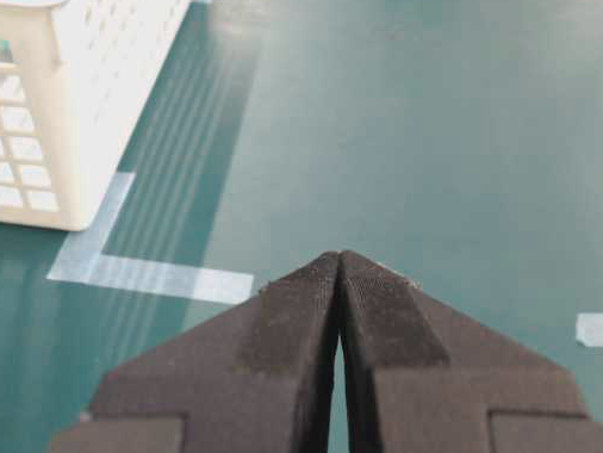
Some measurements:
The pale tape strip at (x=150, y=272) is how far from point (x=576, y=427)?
about 0.281 m
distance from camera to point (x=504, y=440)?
about 0.068 m
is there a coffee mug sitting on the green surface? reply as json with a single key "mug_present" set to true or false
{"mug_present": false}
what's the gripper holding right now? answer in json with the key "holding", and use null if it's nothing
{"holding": null}
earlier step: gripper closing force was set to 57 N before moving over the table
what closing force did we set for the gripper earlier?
the gripper closing force was set to 57 N.
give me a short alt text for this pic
robot gripper over a green tabletop beside a basket
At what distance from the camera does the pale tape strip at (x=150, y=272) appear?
about 0.335 m
